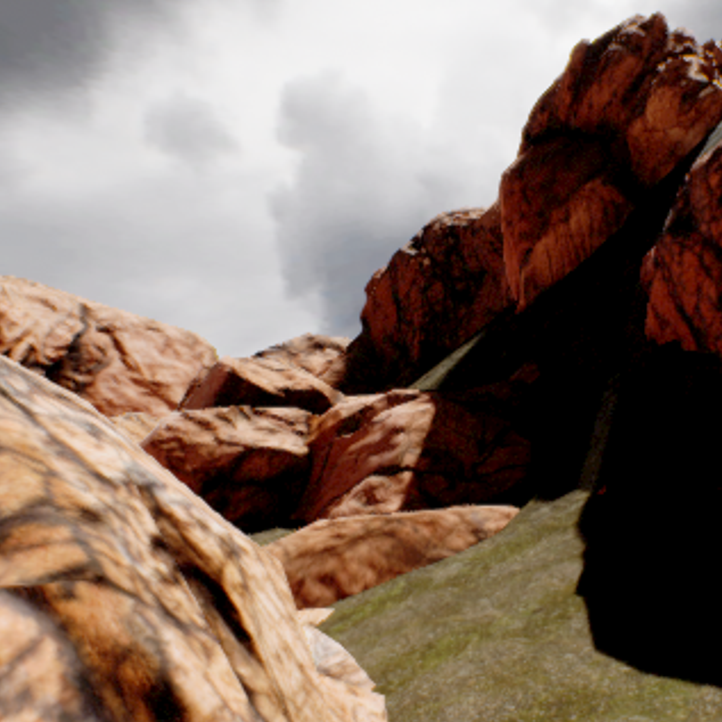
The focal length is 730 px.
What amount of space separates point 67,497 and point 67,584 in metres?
1.06

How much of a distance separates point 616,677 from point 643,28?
2683 centimetres

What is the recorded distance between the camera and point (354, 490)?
21307 millimetres

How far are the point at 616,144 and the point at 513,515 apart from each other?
18471mm

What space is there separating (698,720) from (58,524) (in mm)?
6565

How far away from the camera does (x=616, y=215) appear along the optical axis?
1095 inches

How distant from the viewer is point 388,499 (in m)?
20.0

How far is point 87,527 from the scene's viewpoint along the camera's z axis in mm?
5367

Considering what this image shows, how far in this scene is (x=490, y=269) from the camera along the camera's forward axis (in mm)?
48587

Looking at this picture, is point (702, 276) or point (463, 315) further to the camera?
point (463, 315)

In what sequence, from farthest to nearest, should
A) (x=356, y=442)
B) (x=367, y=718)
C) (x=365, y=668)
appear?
1. (x=356, y=442)
2. (x=365, y=668)
3. (x=367, y=718)

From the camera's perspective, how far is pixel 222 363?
3046 cm

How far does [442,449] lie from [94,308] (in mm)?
61899

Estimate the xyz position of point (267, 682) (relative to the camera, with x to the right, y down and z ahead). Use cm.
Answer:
(-79, 288, 654)

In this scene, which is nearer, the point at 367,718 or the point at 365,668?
the point at 367,718

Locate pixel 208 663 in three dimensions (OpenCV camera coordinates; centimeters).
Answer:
(-102, 210, 513)

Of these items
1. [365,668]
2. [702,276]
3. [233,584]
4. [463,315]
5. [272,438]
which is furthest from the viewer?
[463,315]

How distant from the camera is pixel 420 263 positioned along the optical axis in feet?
171

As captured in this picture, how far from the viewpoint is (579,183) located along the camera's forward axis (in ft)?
98.2

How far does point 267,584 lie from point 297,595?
22.7 feet

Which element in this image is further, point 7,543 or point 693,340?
point 693,340

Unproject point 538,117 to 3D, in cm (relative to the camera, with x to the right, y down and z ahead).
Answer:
(788, -1053, 3159)

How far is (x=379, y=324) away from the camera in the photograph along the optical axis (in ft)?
180
